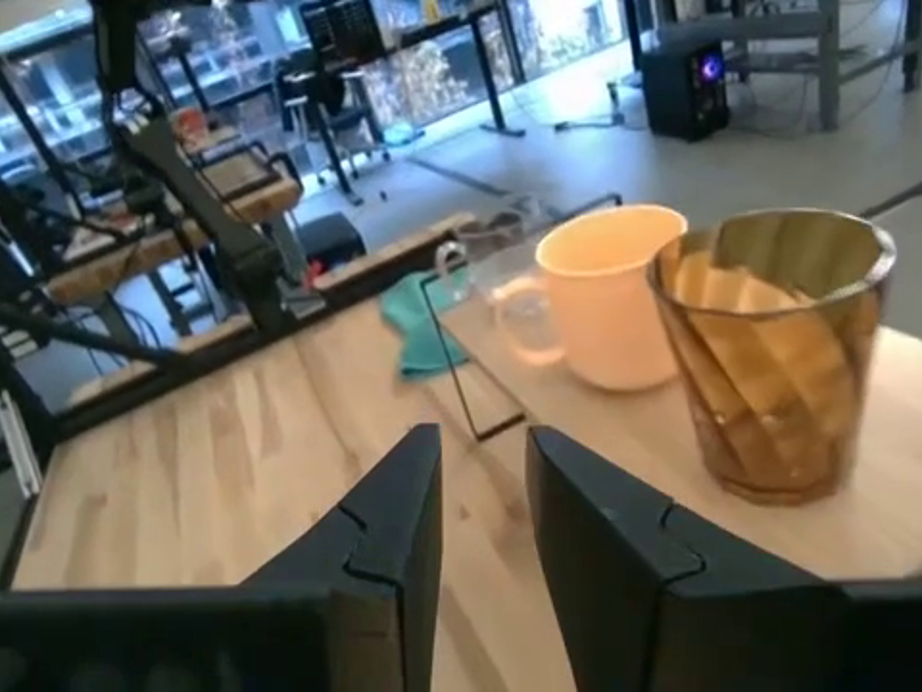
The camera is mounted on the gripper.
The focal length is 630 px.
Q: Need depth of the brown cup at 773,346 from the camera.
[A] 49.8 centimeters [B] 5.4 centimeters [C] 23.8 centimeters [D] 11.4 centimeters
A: C
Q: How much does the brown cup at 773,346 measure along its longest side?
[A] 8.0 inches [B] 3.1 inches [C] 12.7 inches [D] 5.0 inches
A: D
